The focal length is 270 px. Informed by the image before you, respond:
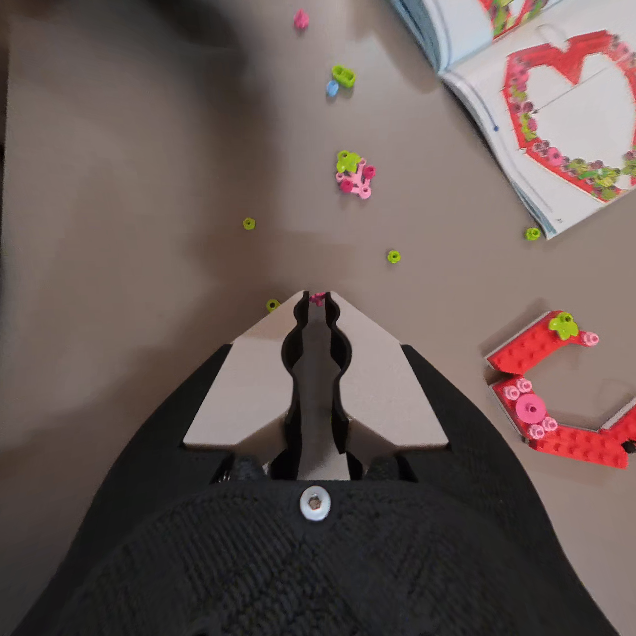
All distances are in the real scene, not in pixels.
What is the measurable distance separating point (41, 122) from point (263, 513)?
267mm

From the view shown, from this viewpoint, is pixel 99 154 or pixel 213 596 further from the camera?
pixel 99 154

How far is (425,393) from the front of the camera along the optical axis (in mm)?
77

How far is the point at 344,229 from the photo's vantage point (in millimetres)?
167

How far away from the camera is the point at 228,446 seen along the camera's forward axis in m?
0.064

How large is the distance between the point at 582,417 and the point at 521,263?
98mm

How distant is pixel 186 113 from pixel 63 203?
0.322 feet

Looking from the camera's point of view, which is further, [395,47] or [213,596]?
[395,47]

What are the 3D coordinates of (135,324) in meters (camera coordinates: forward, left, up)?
(0.167, 0.114, -0.004)

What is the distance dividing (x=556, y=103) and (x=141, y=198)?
10.30 inches

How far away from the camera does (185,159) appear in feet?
0.561

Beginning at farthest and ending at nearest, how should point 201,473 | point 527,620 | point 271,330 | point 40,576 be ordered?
point 40,576 → point 271,330 → point 201,473 → point 527,620

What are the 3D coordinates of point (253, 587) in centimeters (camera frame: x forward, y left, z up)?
(4.1, 1.0, -4.1)

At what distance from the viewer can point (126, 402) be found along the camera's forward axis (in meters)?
0.164

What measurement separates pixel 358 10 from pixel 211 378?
0.800 ft

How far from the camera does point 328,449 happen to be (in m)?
0.161

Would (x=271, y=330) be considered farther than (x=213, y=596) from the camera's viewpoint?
Yes

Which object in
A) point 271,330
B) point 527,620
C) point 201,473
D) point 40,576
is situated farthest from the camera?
point 40,576

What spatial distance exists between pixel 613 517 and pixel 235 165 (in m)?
0.309

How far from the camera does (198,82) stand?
173mm

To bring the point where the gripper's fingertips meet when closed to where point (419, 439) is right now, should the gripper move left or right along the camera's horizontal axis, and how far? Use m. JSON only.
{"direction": "right", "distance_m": 0.025}

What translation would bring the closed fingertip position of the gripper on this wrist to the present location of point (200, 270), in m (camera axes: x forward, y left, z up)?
(0.014, 0.073, 0.016)

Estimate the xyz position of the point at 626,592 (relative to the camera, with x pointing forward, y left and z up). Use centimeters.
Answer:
(15.2, -17.6, -15.7)

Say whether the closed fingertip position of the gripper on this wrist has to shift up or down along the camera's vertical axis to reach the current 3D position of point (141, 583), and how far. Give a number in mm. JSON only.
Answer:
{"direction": "down", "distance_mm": 54}

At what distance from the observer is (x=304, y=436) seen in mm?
161

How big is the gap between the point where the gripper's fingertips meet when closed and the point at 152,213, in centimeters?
11.9

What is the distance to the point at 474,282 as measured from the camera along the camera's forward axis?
16.3cm
